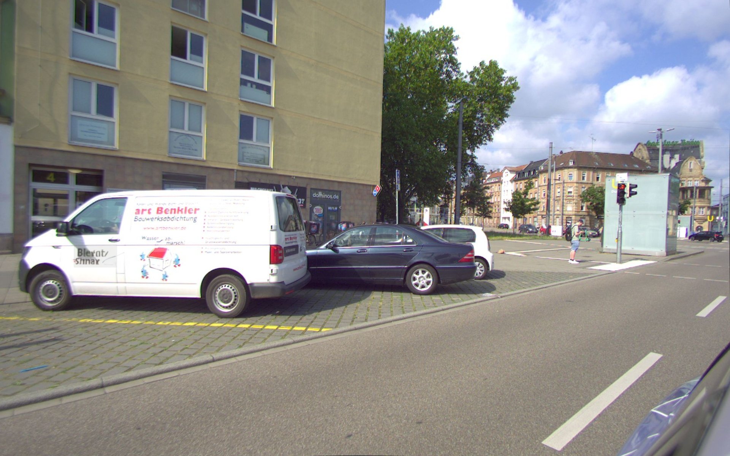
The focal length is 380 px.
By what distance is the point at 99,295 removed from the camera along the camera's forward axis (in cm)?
563

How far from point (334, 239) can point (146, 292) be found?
15.7ft

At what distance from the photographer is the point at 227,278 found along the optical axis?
544 centimetres

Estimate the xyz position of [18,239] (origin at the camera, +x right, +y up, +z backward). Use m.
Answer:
(-5.22, -0.24, -5.76)

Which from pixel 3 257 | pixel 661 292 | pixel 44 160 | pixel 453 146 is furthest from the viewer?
pixel 453 146

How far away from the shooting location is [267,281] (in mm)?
5732

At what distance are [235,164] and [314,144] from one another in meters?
4.23

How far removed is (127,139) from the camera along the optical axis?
44.4ft

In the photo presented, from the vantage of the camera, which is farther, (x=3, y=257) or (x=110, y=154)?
(x=110, y=154)

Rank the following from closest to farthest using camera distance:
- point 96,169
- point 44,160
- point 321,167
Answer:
point 44,160, point 96,169, point 321,167

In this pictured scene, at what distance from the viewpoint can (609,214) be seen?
2104cm

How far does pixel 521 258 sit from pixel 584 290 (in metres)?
8.17

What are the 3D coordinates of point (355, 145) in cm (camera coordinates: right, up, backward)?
(-25, 407, -2039)

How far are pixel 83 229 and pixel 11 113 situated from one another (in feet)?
30.9

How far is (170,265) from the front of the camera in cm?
549

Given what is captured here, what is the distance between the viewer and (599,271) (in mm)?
12034

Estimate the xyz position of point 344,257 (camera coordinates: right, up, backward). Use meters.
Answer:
(-0.33, -0.69, -7.89)

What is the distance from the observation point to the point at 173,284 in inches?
218

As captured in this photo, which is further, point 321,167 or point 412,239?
point 321,167

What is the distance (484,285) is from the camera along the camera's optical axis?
29.9 ft

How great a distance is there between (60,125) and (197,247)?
10.8 meters

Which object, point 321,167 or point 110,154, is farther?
point 321,167

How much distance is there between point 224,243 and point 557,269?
11.2 m
